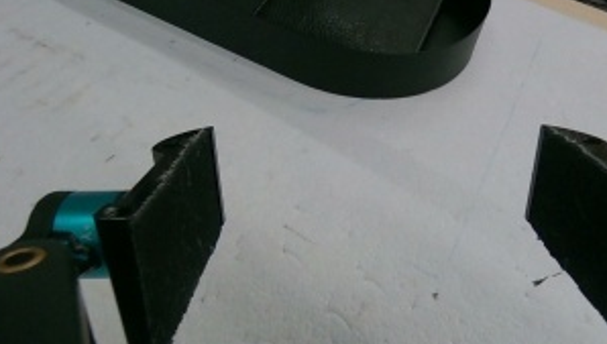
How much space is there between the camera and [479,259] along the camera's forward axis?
0.176 meters

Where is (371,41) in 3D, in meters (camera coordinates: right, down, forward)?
(0.039, -0.074, 0.251)

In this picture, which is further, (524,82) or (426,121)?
(524,82)

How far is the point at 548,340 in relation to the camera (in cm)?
15.6

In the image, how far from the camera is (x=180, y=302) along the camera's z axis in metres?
0.089

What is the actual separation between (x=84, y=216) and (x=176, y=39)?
0.194 meters

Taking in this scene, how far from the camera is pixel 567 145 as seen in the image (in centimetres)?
9.1

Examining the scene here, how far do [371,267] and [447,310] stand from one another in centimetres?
3.2

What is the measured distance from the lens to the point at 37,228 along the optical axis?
8.5 cm

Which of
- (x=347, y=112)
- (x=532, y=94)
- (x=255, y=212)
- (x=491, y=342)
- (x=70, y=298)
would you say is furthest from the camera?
(x=532, y=94)

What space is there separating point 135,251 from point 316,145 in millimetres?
145

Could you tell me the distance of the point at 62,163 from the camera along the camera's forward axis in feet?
0.643

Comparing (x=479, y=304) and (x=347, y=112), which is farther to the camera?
(x=347, y=112)

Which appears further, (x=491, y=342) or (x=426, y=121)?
(x=426, y=121)

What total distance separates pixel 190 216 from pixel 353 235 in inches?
3.85

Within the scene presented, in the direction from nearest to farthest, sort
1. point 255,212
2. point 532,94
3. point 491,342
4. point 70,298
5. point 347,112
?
point 70,298
point 491,342
point 255,212
point 347,112
point 532,94

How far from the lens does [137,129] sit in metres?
0.211

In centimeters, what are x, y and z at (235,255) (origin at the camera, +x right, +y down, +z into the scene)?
(-2.6, 3.2, 17.3)

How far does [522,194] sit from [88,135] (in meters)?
0.201

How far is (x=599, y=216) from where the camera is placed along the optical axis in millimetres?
81

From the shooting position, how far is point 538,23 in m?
0.300

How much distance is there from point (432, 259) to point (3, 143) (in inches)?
7.46

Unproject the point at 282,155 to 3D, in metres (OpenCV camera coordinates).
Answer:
(-0.009, -0.007, 0.206)
